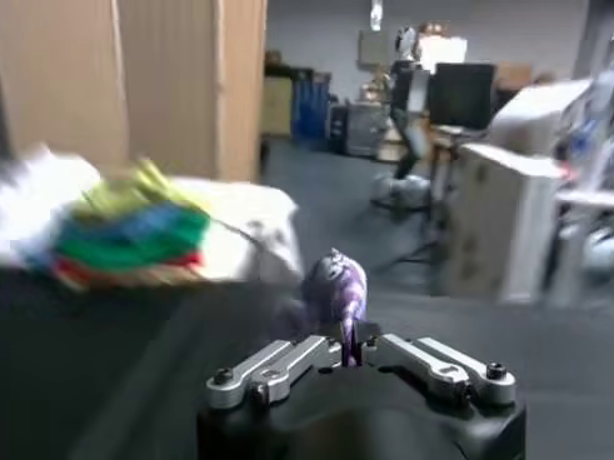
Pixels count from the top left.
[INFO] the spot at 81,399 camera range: 42.1 centimetres
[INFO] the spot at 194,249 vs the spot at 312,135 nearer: the spot at 194,249
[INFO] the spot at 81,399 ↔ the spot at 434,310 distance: 45.5 centimetres
